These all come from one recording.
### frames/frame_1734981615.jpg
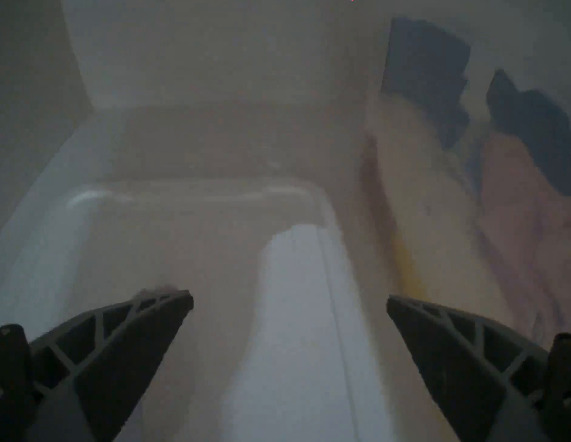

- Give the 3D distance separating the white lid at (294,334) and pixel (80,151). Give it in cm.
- 37.4 cm
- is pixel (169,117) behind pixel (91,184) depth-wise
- yes
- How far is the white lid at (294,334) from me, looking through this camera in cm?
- 20.9 cm
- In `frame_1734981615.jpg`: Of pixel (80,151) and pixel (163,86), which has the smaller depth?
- pixel (80,151)
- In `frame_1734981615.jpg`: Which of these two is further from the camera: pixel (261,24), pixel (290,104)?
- pixel (290,104)
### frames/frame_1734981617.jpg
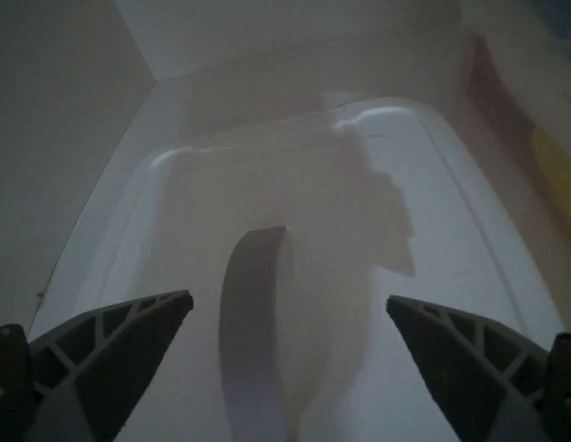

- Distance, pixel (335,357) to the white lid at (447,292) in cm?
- 7.0 cm
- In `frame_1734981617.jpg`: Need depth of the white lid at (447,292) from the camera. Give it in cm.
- 15.2 cm
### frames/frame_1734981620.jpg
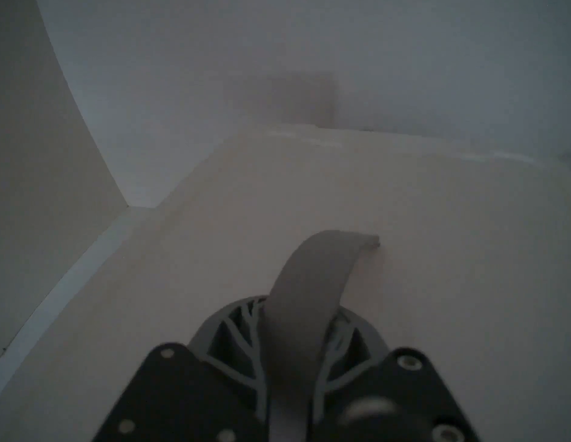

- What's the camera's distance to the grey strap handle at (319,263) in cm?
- 11.5 cm
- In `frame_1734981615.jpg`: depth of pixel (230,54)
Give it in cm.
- 41.7 cm
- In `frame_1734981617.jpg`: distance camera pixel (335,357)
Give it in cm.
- 14.7 cm
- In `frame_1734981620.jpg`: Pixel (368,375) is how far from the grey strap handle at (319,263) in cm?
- 4.8 cm
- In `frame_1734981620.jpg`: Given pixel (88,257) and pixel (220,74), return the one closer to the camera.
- pixel (220,74)
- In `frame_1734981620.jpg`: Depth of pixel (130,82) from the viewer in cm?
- 44.3 cm
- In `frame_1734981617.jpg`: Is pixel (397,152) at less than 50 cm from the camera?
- yes
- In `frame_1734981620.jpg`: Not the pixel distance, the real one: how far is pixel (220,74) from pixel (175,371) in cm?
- 41.8 cm
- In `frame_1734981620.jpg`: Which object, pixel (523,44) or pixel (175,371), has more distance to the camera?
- pixel (523,44)
